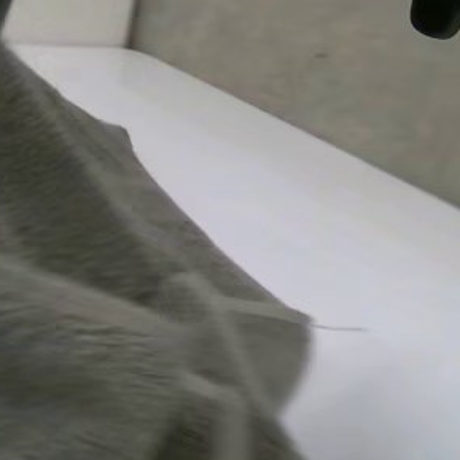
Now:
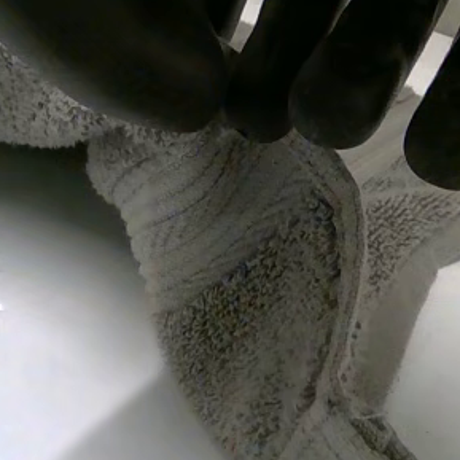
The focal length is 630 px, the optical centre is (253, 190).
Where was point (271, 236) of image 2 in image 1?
out of view
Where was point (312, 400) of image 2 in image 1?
out of view
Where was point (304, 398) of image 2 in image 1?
out of view
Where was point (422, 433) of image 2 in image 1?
out of view
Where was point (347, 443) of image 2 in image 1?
out of view
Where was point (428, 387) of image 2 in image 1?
out of view
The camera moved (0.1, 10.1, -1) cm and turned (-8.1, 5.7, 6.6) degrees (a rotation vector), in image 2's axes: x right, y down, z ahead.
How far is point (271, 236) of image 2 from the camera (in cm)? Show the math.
Match in image 1: out of view, so can't triangulate
Depth ≈ 16.2 cm
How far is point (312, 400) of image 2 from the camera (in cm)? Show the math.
Match in image 1: out of view, so can't triangulate
Depth ≈ 14.6 cm
